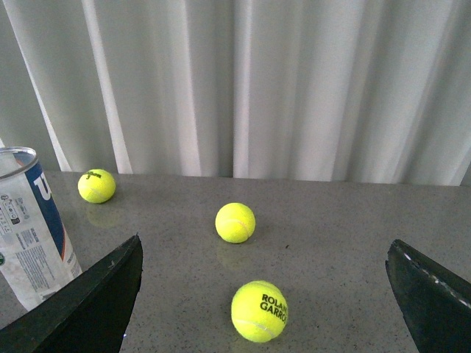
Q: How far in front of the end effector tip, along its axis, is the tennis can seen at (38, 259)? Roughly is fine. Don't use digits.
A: Sixteen centimetres.
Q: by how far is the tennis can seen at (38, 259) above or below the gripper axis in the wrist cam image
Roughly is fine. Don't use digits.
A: Seventeen centimetres down.
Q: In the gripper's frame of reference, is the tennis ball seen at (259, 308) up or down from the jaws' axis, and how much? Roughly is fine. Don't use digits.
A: Twenty-two centimetres down.
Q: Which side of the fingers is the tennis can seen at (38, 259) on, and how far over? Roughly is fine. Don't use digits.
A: Twenty-three centimetres to the left.
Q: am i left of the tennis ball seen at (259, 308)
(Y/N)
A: Y.
